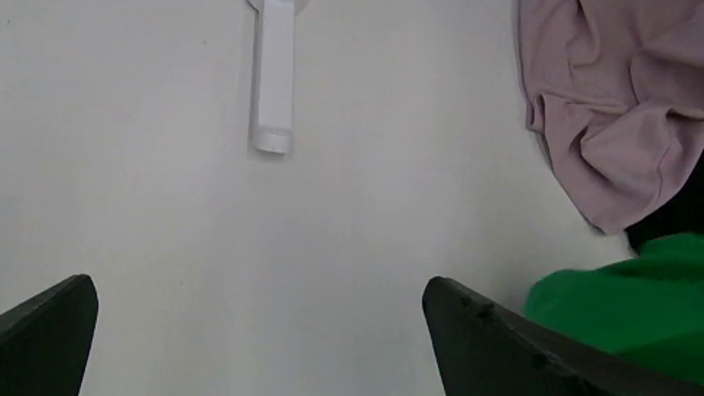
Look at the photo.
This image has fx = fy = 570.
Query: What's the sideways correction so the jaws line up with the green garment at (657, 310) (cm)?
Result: I'd say 19.3 cm right.
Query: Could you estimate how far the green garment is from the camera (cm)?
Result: I'd estimate 27.7 cm.
